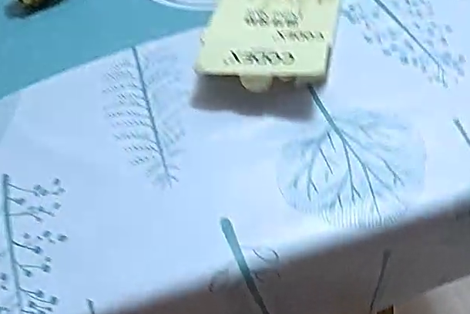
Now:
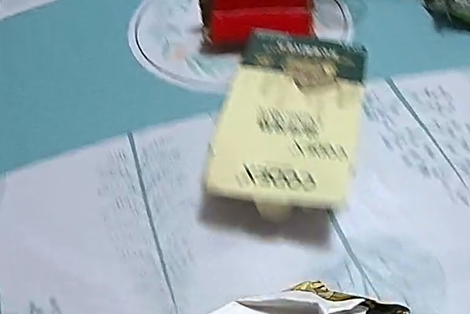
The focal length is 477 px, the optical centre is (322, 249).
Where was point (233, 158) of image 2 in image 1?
[221, 47]
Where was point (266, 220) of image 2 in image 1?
[251, 95]
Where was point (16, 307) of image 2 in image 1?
[23, 190]
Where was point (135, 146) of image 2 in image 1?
[138, 55]
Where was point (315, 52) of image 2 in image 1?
out of view
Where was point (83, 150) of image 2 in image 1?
[91, 62]
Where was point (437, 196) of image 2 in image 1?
[416, 79]
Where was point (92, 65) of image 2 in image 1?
[101, 0]
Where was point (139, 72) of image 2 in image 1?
[143, 1]
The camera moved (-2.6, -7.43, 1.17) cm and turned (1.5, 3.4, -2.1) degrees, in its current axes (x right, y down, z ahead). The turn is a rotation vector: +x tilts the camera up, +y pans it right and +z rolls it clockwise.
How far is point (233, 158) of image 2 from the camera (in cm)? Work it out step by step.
Match in image 1: (221, 47)
Lens distortion: too large to triangulate
Estimated depth ≈ 27.3 cm
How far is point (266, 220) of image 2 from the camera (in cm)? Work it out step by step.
Match in image 1: (251, 95)
Lens distortion: too large to triangulate
Estimated depth ≈ 29.0 cm
